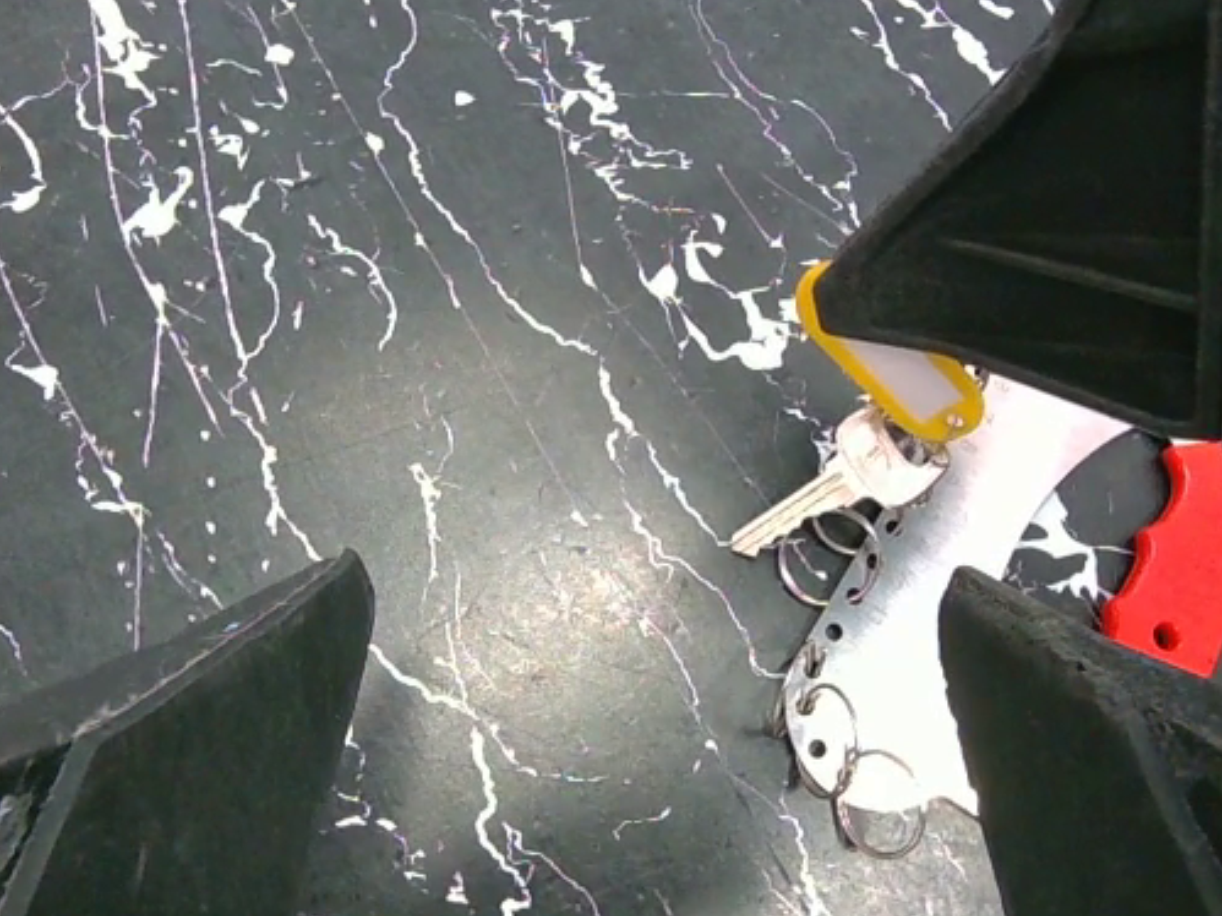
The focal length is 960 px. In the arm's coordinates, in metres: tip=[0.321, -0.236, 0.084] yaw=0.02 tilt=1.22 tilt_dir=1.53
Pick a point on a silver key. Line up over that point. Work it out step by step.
Silver key: pixel (870, 469)
Where the gripper would land: (599, 659)
Error right in the picture ~ 0.056 m
Error up in the picture ~ 0.040 m
Picture right, in the arm's axes = (cos(yaw), sin(yaw)) = (cos(0.02), sin(0.02)) = (1.000, 0.020)
Picture up, in the arm's axes = (-sin(yaw), cos(yaw)) = (-0.020, 1.000)
Move = error right * picture right + error up * picture up = 0.056 * (1.000, 0.020) + 0.040 * (-0.020, 1.000) = (0.055, 0.041) m
Target = tip + move = (0.321, -0.236) + (0.055, 0.041) = (0.376, -0.195) m
Distance to move = sqrt(0.055**2 + 0.041**2) = 0.069 m
Lined up before moving (within 0.02 m)? 0.069 >= 0.02, so no
